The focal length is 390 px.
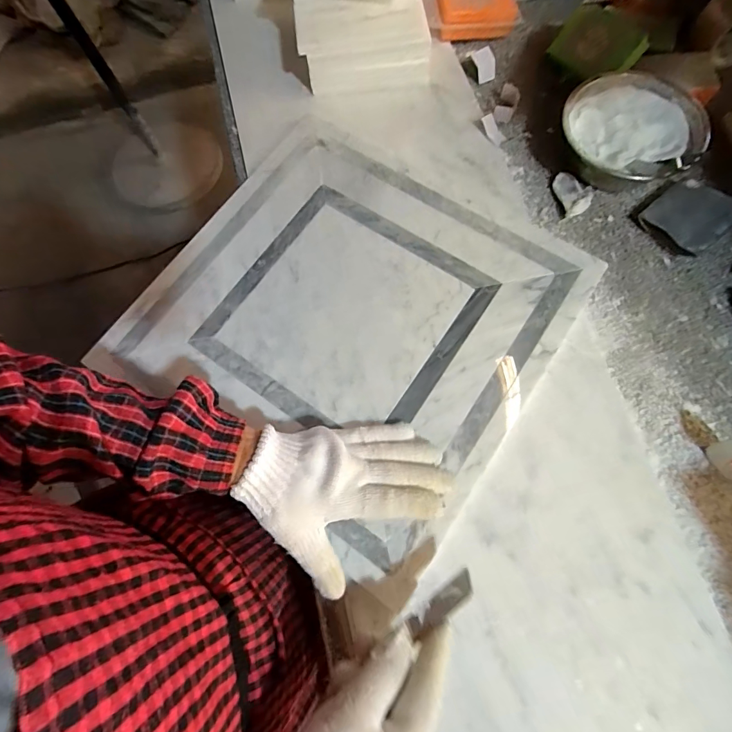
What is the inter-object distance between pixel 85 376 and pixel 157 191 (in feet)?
4.72

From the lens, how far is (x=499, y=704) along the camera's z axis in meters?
0.32

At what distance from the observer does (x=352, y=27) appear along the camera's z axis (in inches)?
17.92

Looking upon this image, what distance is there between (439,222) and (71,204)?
6.076 feet

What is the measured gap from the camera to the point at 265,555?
0.37 m

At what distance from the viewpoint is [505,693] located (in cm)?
31.7

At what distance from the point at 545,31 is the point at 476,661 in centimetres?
73.3

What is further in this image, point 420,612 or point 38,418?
point 420,612

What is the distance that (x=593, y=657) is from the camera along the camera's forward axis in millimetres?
321

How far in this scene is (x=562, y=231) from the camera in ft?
1.46

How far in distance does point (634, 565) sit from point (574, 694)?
0.12m

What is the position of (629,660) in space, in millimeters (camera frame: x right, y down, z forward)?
(216, 242, 321)

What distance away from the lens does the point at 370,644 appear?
288mm

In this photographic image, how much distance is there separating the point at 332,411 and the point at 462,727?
275mm

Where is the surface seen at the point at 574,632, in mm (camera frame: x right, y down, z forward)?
(174, 223, 327)

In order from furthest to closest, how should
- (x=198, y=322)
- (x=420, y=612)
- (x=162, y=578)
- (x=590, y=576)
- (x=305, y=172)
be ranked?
(x=305, y=172), (x=198, y=322), (x=590, y=576), (x=420, y=612), (x=162, y=578)

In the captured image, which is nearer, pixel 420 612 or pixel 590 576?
pixel 420 612

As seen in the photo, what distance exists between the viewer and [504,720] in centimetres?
31.3

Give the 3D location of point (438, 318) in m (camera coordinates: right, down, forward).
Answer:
(0.074, -0.049, 0.402)

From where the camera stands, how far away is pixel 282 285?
0.42 metres

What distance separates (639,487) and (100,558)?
41.7cm

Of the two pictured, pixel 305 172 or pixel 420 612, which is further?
pixel 305 172

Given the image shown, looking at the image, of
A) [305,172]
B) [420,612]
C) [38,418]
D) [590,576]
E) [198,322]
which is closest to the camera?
[38,418]
